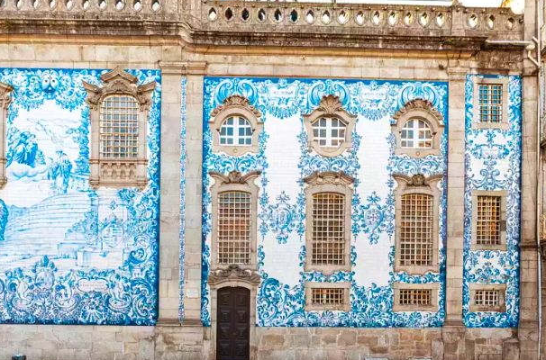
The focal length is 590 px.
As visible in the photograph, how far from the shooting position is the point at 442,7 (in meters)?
18.4

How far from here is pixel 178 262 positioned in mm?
17713

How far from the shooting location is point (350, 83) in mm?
18360

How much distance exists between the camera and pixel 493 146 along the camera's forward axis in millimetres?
18500

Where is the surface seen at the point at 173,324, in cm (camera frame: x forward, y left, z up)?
(1756, 297, -431)

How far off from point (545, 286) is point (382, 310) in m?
5.07

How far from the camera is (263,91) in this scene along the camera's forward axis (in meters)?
18.2

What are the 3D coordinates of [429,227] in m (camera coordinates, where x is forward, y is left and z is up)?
(18.44, -4.86, -1.47)

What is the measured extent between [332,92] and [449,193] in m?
4.77

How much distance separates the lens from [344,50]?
18.2 metres

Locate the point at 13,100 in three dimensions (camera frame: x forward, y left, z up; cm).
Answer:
(1771, 784, 241)

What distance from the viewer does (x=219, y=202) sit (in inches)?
710

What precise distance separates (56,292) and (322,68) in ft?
34.6

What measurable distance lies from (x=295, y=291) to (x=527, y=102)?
9295mm

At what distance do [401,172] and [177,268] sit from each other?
24.5 feet

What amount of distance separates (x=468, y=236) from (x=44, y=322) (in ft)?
43.1

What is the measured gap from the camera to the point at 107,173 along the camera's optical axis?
1773 cm

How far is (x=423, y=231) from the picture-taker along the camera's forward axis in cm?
1843
